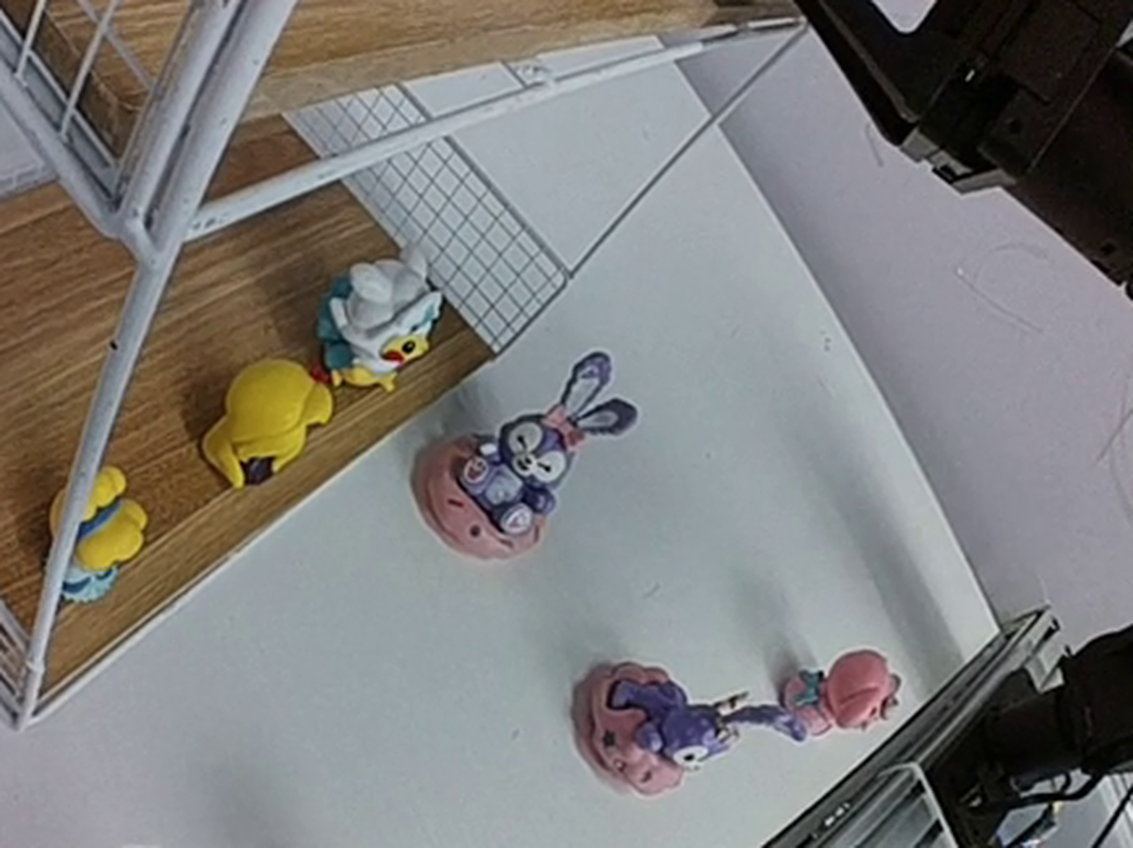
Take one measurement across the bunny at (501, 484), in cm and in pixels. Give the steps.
Actual size ≈ 10.9 cm
Endpoints: (428, 527), (635, 406)
Size in the image = √((635 − 428)² + (527 − 406)²) = 240 px
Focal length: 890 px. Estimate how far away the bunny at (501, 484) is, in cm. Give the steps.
Depth = focal length × actual size ÷ size in the image = 890 × 10.9 ÷ 240 = 40.4 cm
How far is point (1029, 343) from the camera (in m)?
0.682
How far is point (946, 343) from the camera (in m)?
0.733
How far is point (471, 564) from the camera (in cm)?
40.3
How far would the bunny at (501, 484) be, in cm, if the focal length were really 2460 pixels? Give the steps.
Depth = focal length × actual size ÷ size in the image = 2460 × 10.9 ÷ 240 = 111.7 cm
